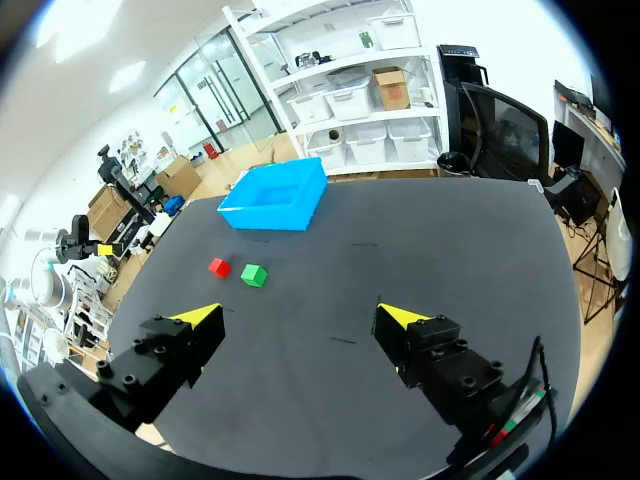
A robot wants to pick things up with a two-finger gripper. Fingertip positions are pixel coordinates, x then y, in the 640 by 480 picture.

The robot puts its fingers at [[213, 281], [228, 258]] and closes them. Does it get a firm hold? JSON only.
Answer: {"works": true}

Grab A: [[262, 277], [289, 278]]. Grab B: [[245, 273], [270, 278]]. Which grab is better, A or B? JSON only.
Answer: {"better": "B", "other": "finger_hits_object"}

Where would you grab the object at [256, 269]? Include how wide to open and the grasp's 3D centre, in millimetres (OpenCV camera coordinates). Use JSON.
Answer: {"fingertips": [[249, 296], [260, 261]], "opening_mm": 75, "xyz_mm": [-97, 81, 373]}

